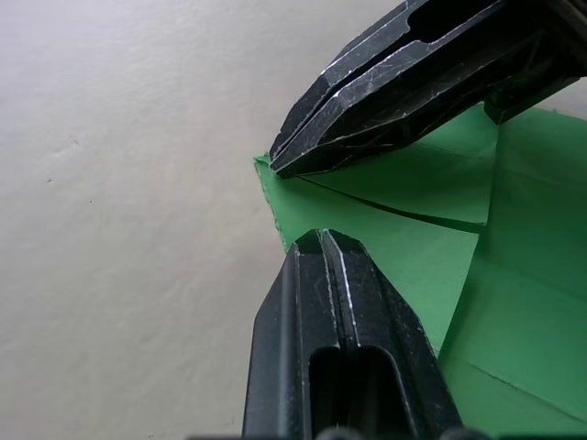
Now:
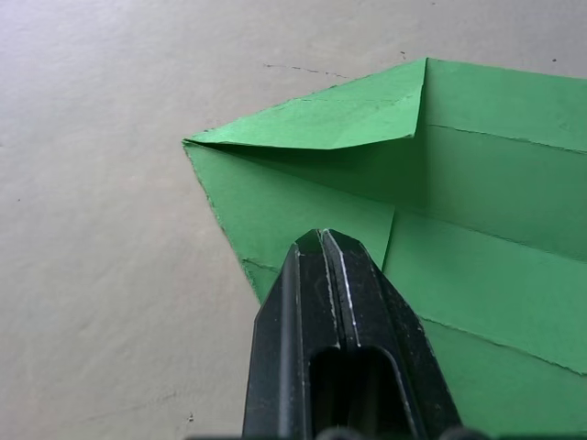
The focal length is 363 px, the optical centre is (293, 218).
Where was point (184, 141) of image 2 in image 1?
[255, 159]
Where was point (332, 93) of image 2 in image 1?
moved
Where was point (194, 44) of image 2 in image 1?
[268, 55]
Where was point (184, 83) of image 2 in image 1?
[257, 96]
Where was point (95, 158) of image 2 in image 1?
[166, 165]
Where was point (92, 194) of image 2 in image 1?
[161, 202]
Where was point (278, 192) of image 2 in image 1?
[348, 221]
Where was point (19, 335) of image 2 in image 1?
[85, 341]
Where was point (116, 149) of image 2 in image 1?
[187, 158]
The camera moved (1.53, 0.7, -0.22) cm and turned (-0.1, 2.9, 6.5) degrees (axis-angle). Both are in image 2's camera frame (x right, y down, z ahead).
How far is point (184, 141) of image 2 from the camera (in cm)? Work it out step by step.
Same point in image 1: (255, 159)
Lens distortion: small
Corrected for the turn = (255, 159) rotated by (0.1, -2.9, -6.5) degrees = (230, 164)
Disparity in x = 230 − 184 = 46 px
Pixels from centre = 230 − 293 = -63 px
Depth = (focal length × move right − pixels from centre × move ahead) / disparity = (363 × 1.53 − (-63) × (-0.22)) / 46 = (555.39 − 13.86) / 46 = 541.53 / 46 = 11.8 cm
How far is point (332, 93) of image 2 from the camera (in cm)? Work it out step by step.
Same point in image 1: it moved, so can't triangulate
Estimated depth ≈ 13.3 cm
